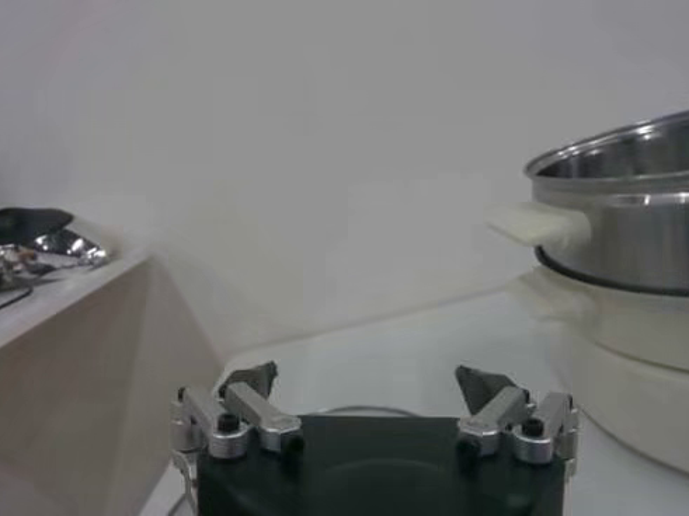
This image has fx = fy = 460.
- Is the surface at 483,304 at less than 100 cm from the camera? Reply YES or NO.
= YES.
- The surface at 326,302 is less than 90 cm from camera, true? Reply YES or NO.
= YES.
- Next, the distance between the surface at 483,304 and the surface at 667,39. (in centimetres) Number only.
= 43.4
